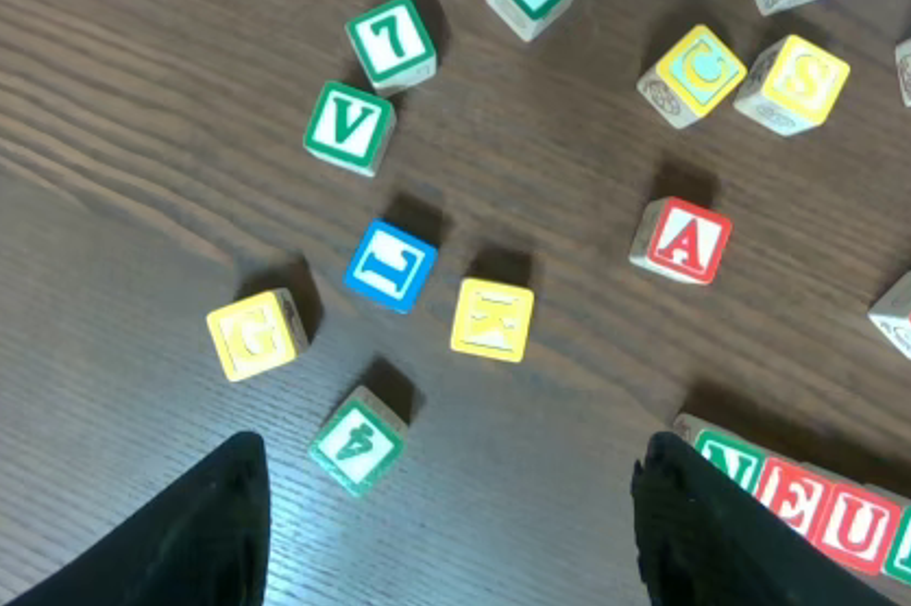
is the yellow-topped cube @ 696,73 more than 5.8 cm across
=> no
Estimate the width of the yellow cube @ 489,323: is it below 5 cm?
=> yes
in this photo, which way does the yellow cube @ 489,323 have to slide to end up at the red-lettered wooden cube @ 683,234: right or left?
=> right
Which way along the image's horizontal axis does the yellow-topped cube @ 696,73 need to go to meet the yellow cube @ 489,323? Reply with left or right.
=> left
In the image, to move the yellow-topped cube @ 696,73 to the red-lettered wooden cube @ 683,234, is the direction down or up?
=> down
With respect to the image's vertical axis, is the yellow-topped cube @ 696,73 displaced down or up from the yellow cube @ 489,323?
=> up
